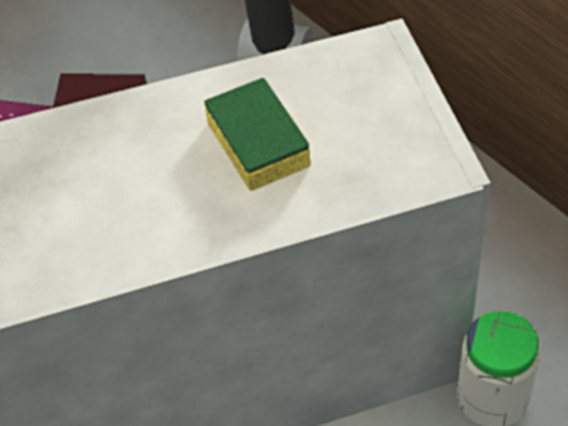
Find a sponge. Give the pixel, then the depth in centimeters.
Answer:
(258,133), 102.9 centimeters

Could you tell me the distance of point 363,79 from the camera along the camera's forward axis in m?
1.102

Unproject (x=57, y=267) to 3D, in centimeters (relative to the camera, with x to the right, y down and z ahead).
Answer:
(-18.3, 4.4, 99.5)

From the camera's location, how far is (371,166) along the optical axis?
104.0cm

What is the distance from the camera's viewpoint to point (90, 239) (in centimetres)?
101.0

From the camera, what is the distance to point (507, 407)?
1.203 m

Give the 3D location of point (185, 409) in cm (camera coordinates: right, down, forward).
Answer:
(-9.3, 18.6, 114.6)

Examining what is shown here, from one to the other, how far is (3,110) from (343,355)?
2.034 ft

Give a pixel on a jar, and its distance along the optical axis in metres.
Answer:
(498,369), 1.152 metres

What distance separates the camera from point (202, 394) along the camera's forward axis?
1.135m

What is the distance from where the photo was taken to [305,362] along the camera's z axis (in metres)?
1.149

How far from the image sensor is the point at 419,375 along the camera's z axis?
1242mm

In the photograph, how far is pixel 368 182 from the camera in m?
1.029
